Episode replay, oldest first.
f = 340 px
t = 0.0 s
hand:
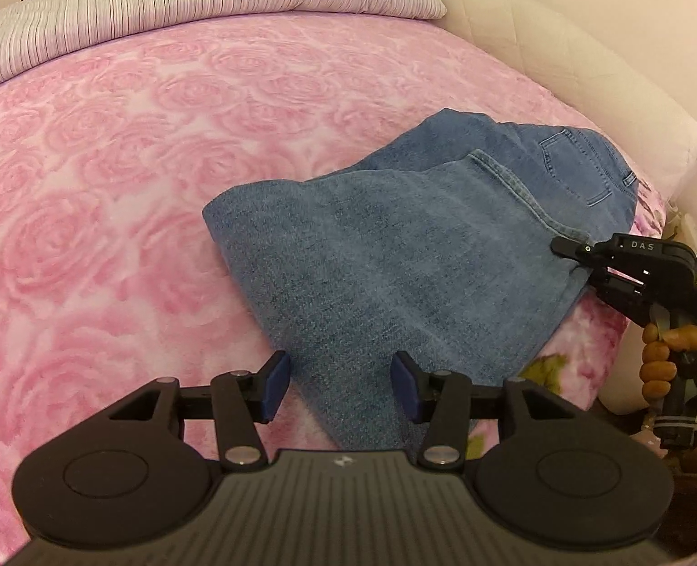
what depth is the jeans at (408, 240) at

around 20.6 cm

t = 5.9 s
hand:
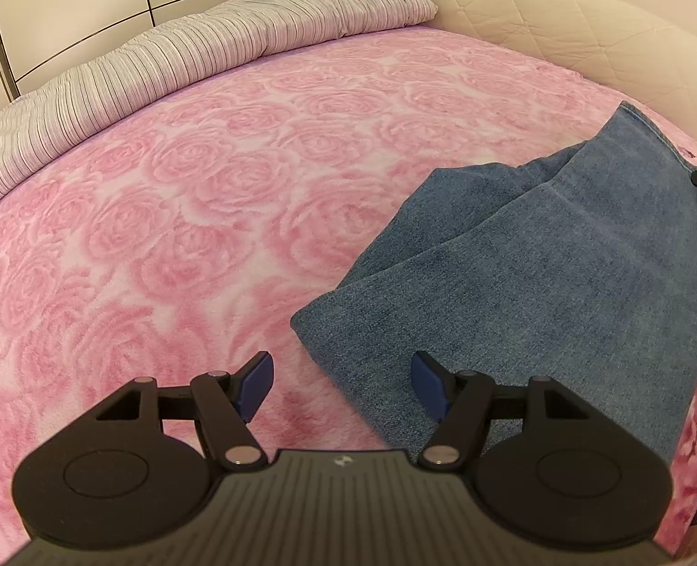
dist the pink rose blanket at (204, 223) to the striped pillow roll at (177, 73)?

around 46.0 cm

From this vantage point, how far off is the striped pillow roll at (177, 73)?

around 49.8 cm

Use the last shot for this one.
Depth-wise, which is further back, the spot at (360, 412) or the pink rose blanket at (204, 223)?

the pink rose blanket at (204, 223)

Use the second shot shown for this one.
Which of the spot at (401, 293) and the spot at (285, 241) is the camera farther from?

the spot at (285, 241)

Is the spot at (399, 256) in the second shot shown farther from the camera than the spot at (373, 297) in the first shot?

yes

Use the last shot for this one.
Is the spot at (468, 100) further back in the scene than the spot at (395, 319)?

yes

